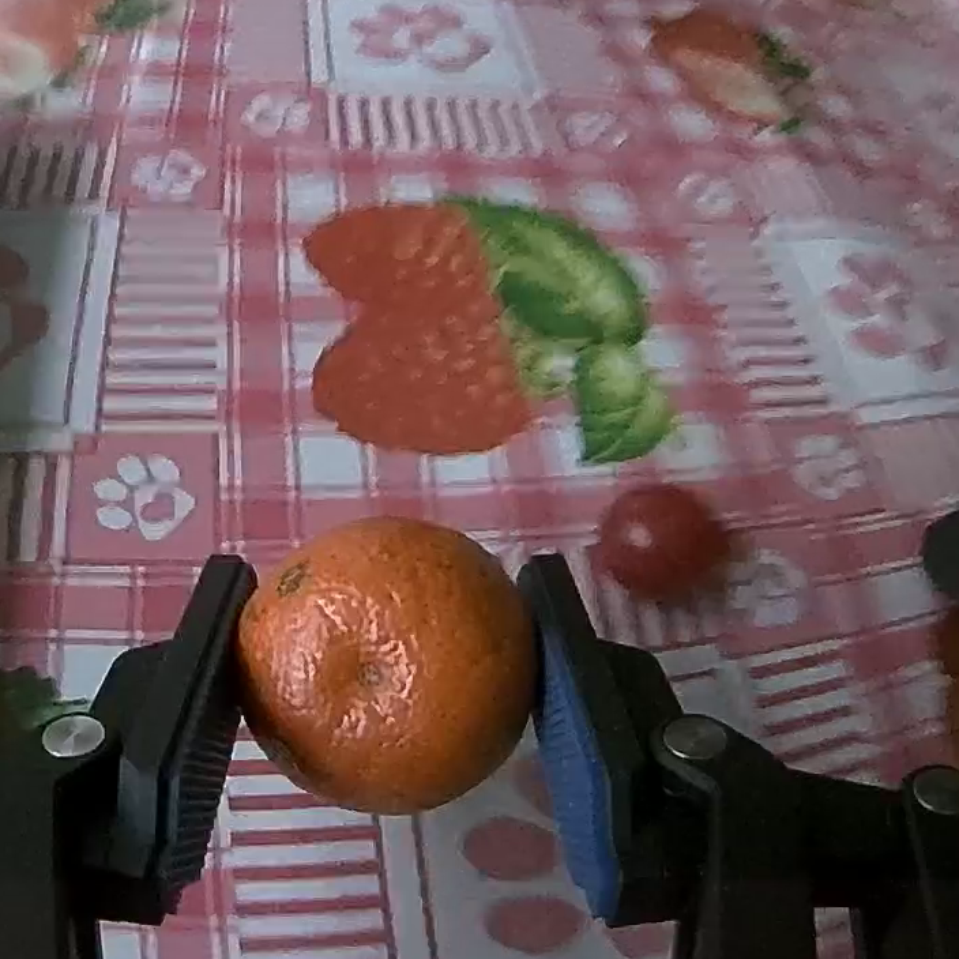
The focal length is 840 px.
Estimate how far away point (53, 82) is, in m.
0.239
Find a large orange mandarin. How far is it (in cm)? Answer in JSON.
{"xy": [387, 665], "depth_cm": 9.4}
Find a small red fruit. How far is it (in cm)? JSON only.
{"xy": [659, 538], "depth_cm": 14.9}
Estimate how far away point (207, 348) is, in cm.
18.6
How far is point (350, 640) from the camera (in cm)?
9.6
